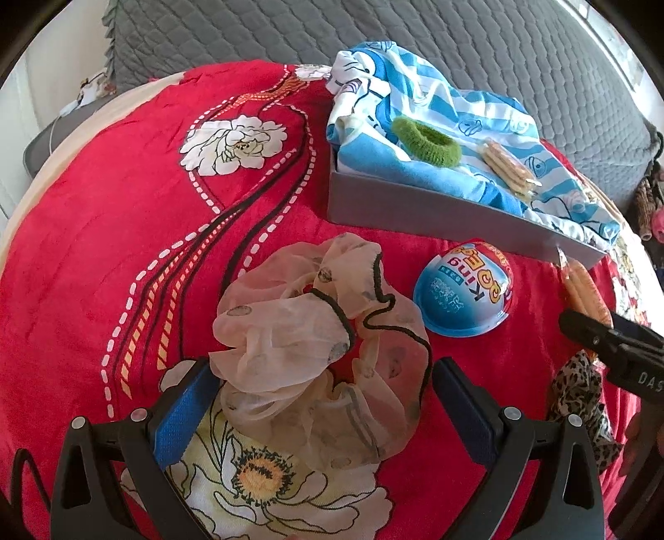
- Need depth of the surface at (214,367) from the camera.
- approx. 81 millimetres
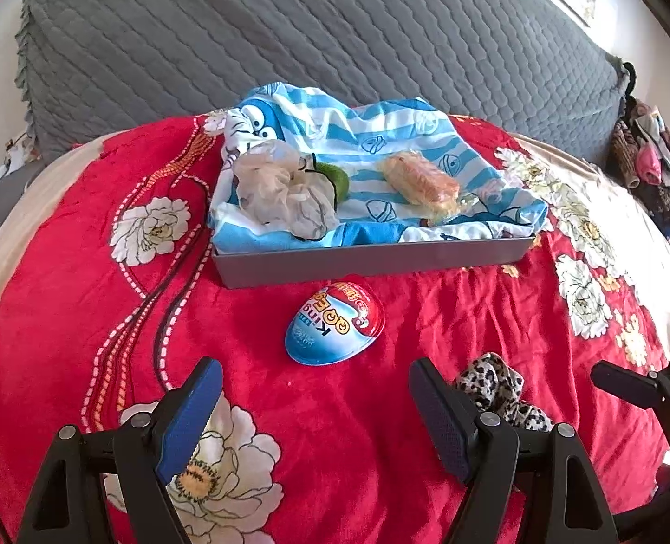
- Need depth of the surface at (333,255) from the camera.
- approx. 211 millimetres
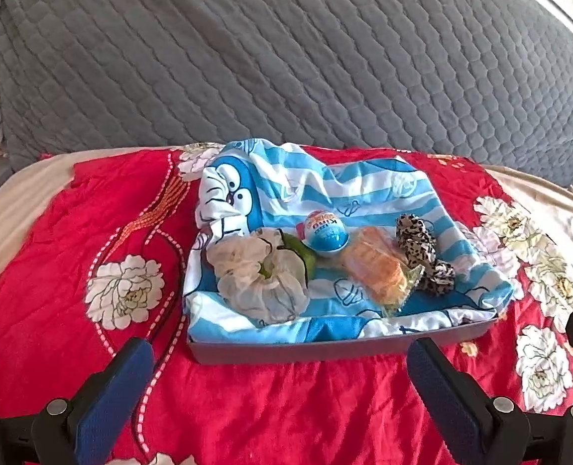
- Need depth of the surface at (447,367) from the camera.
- approx. 83 millimetres
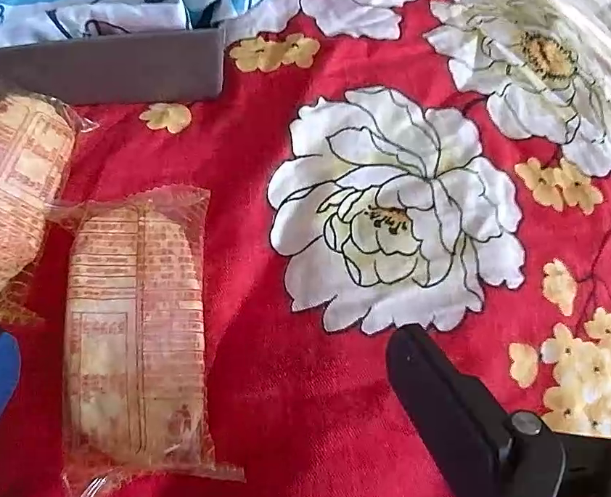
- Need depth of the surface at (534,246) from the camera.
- approx. 168 millimetres
